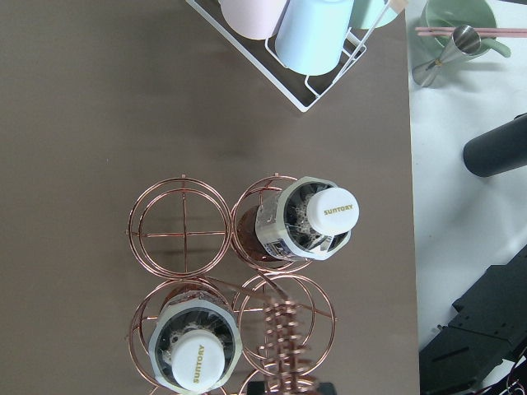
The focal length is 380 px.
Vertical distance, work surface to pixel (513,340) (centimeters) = 5.4
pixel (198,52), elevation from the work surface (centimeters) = 0.0
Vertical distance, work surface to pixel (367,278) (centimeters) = 0.0
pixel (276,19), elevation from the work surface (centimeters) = 10.7
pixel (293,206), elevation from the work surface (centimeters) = 17.8
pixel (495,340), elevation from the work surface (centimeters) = 3.5
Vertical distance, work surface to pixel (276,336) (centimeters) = 21.7
